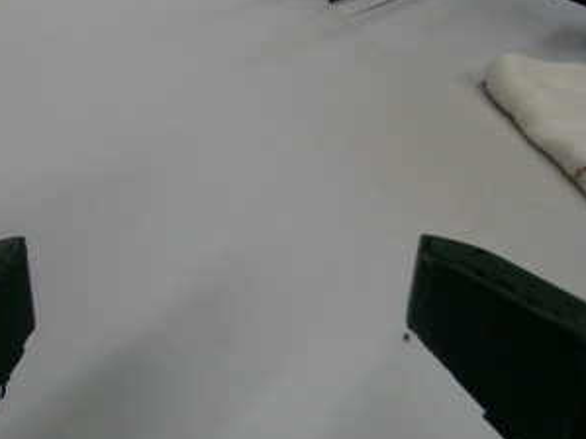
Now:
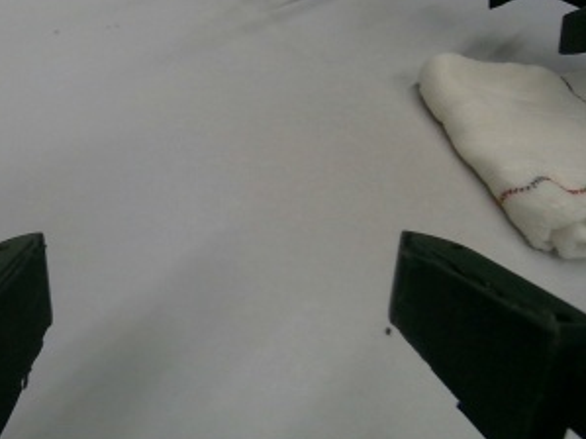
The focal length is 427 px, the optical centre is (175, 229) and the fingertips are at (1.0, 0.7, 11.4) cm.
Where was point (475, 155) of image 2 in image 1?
[546, 140]
